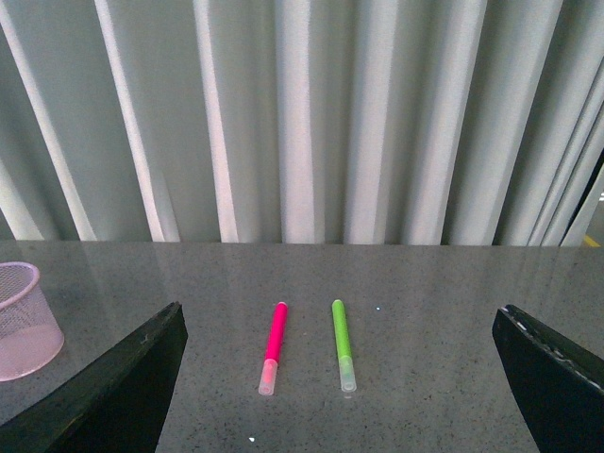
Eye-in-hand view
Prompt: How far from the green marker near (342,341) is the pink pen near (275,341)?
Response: approx 7.9cm

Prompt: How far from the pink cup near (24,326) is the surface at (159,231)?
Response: approx 29.3cm

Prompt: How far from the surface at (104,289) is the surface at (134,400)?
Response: approx 54.5cm

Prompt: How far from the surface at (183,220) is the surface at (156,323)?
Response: approx 61.4cm

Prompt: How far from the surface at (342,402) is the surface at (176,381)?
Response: approx 17.8cm

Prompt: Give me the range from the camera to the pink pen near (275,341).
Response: 44.0cm from the camera.

